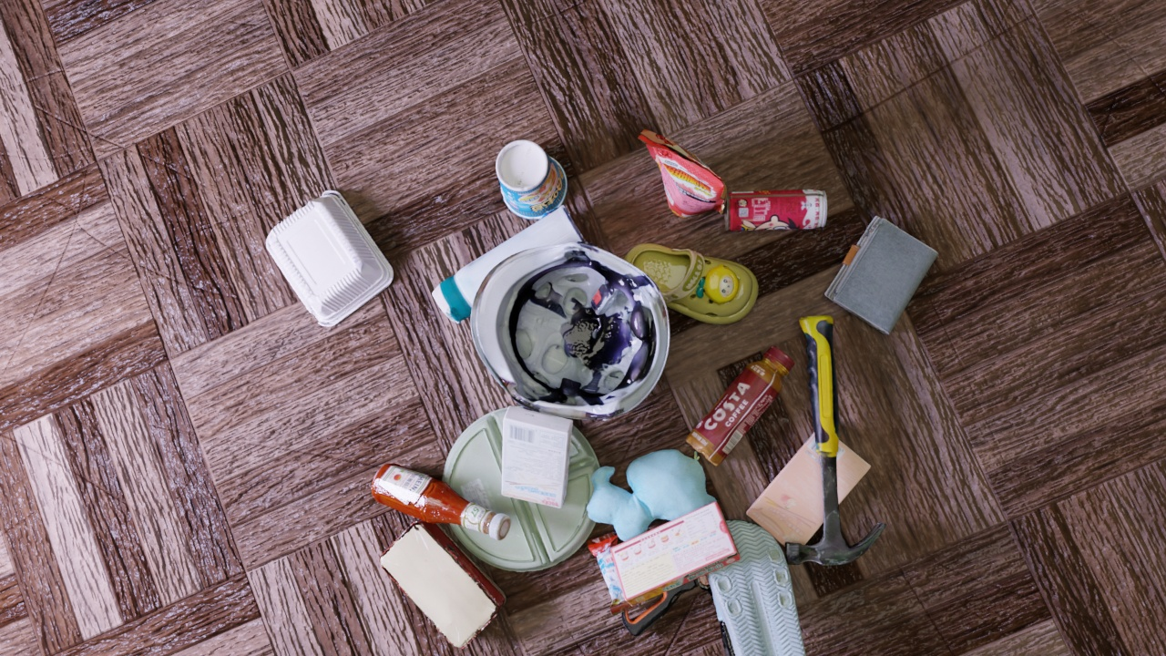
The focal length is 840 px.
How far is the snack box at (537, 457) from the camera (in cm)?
108.3
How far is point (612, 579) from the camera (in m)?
1.116
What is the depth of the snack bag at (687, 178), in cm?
108.2
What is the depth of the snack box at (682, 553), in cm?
107.9
